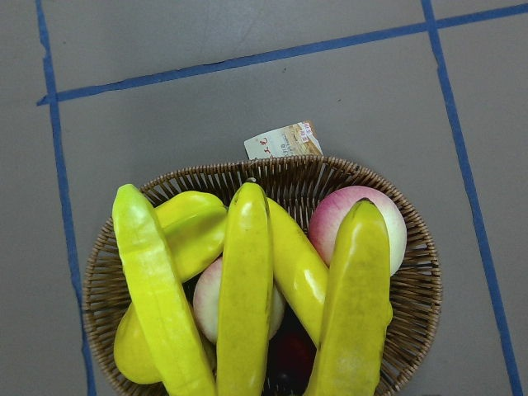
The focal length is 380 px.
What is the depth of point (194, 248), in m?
0.316
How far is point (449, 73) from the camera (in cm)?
39.0
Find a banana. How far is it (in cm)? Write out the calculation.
Pixel: (246, 285)
Endpoints: (221, 287), (271, 291)
Size in pixels = √((271 − 221)² + (291 − 287)²) = 50 px
True size ≈ 3.6 cm
Distance from the camera = focal length × true size ÷ size in pixels = 380 × 3.6 ÷ 50 = 27.4 cm
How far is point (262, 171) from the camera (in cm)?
34.4
